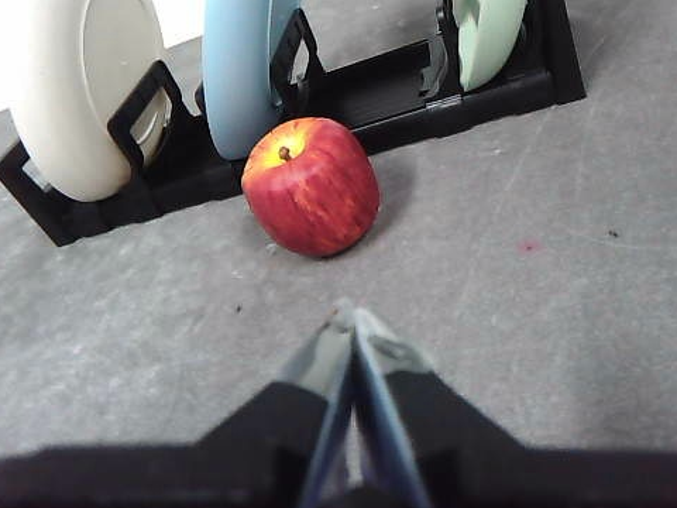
I need to move sideways to line up with the yellow plate at (85, 59), and the move is 168 millimetres left.
The lateral offset of the apple at (310, 186) from the gripper fingertips is 21 millimetres left.
Counting only the direction the gripper points, the apple at (310, 186) is ahead of the jaw tips by 180 millimetres.
